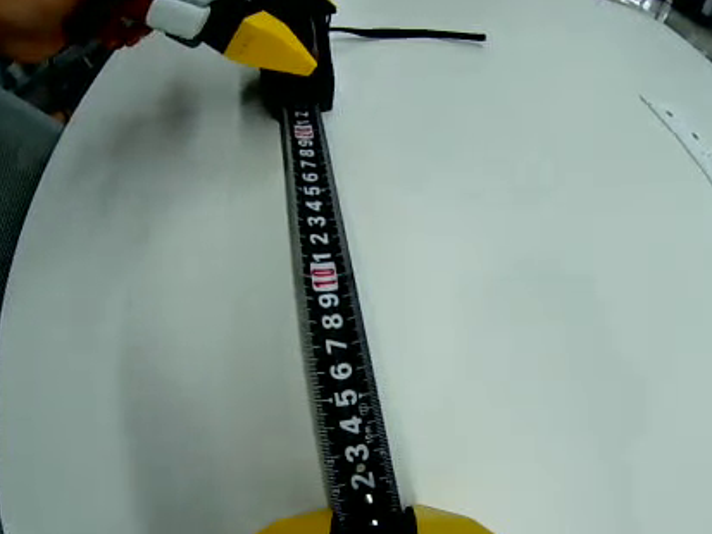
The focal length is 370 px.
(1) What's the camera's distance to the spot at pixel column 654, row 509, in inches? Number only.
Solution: 3.6
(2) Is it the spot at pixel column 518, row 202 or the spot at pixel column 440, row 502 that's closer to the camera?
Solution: spot at pixel column 440, row 502
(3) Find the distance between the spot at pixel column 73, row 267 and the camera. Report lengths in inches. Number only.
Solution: 7.1
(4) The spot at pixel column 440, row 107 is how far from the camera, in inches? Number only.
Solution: 8.7
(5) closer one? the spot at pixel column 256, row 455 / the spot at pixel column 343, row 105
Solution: spot at pixel column 256, row 455
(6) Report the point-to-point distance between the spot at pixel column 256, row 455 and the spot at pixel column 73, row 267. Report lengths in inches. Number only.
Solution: 6.7
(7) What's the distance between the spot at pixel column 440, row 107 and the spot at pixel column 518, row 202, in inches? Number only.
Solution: 3.5
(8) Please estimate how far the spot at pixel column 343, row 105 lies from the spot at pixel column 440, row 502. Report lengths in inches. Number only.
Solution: 9.0
